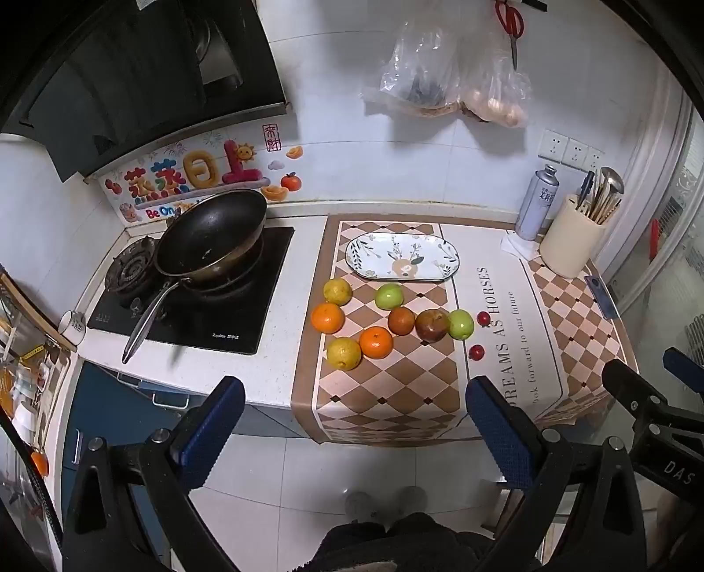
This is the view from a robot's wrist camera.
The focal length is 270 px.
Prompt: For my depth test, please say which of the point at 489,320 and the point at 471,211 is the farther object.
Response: The point at 471,211

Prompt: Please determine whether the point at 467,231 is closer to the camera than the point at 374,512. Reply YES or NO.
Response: YES

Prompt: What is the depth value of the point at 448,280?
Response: Approximately 61.0 cm

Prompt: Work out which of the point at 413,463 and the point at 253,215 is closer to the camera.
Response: The point at 253,215

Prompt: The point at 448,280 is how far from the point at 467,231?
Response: Approximately 21.2 cm

